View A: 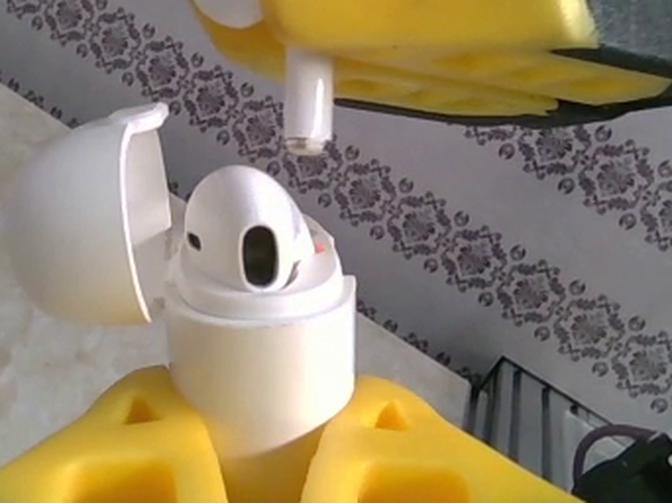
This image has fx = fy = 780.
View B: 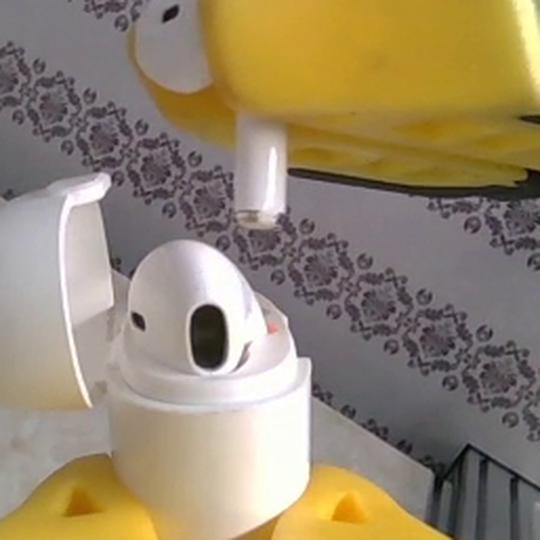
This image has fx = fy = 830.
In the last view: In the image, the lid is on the left.
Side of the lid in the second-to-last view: left.
